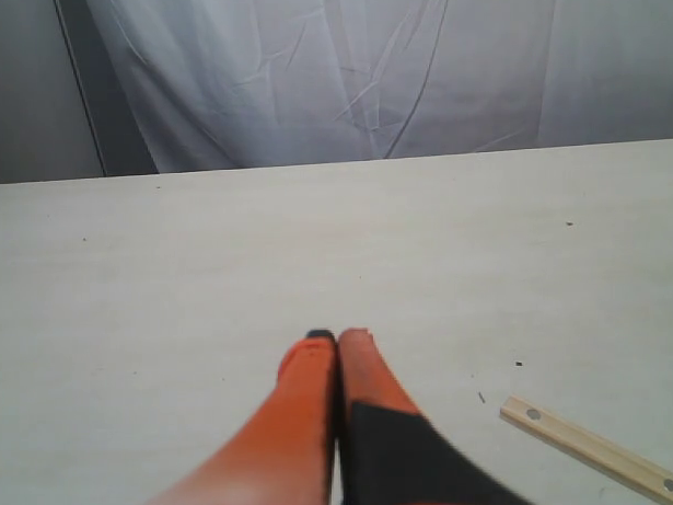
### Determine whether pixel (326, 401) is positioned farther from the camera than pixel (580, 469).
no

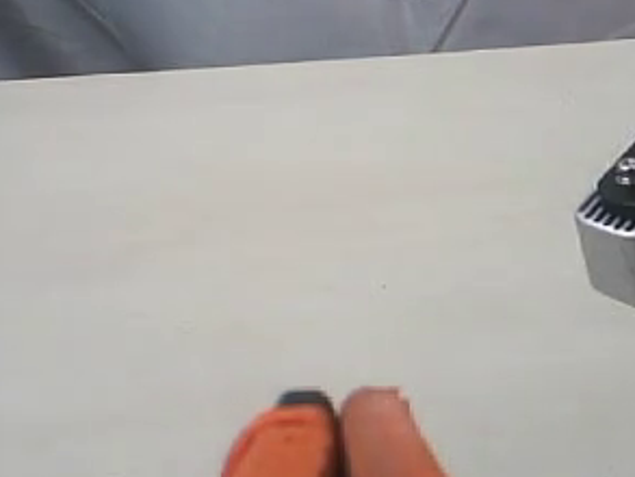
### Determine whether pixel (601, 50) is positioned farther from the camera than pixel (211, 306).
yes

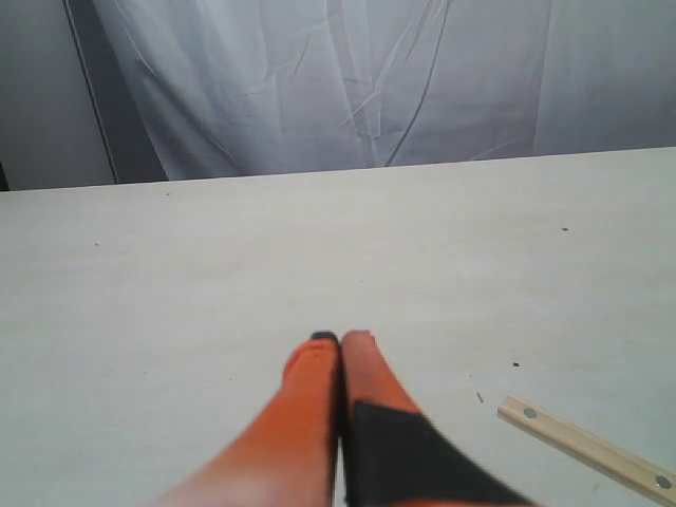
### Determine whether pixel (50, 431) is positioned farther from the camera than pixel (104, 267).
no

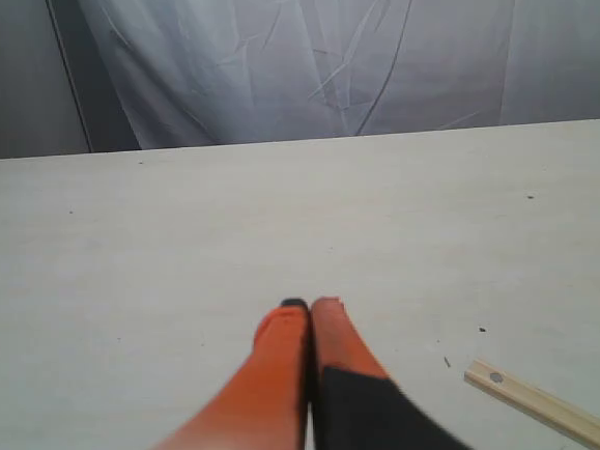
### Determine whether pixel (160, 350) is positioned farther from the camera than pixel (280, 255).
no

